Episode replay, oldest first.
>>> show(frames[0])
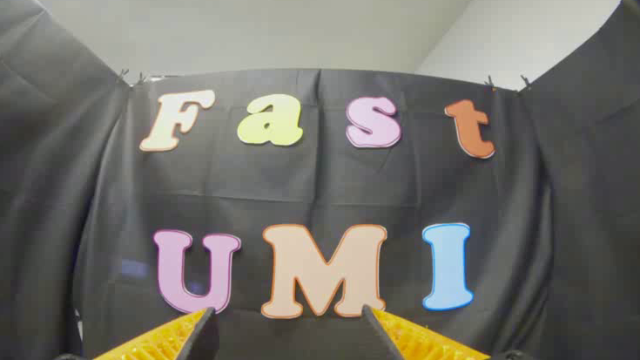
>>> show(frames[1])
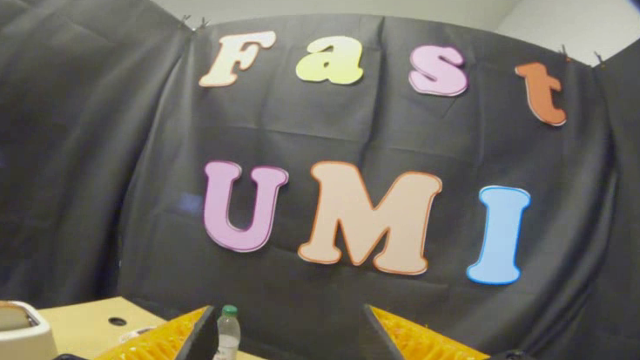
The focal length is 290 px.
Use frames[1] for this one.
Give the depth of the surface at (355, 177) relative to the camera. The image puts the surface at (355, 177) at a depth of 75.8 centimetres.
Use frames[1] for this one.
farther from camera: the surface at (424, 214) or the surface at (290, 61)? Between the surface at (424, 214) and the surface at (290, 61), the greater distance from the camera belongs to the surface at (290, 61).
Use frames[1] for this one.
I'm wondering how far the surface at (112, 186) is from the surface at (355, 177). A straight line from the surface at (355, 177) to the surface at (112, 186) would be 81.1 centimetres long.
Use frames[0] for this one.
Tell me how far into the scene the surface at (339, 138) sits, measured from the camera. The camera sees the surface at (339, 138) at a depth of 93.6 centimetres.
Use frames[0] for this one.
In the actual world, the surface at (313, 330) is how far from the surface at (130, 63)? The direct distance between the surface at (313, 330) and the surface at (130, 63) works out to 302.3 centimetres.
